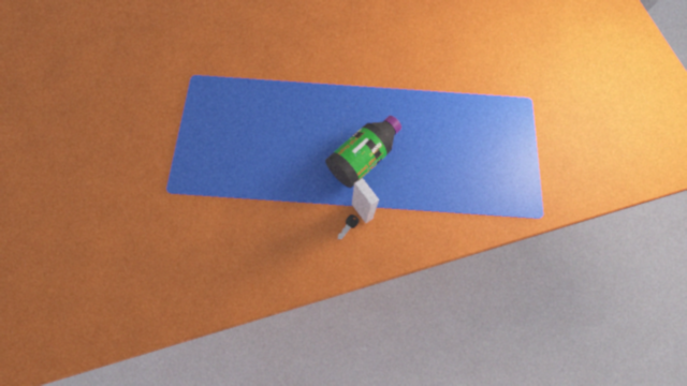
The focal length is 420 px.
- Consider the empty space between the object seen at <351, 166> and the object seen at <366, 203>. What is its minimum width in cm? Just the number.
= 1.6
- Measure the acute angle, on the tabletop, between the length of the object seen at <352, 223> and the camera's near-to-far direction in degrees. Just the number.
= 34
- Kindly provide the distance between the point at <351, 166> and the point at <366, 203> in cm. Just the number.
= 7.2
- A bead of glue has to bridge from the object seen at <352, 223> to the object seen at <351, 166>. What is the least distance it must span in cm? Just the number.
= 4.1
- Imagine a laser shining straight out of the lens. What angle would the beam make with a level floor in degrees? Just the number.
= 71
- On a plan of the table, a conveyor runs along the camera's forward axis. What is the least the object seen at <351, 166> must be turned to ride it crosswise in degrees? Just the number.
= 45
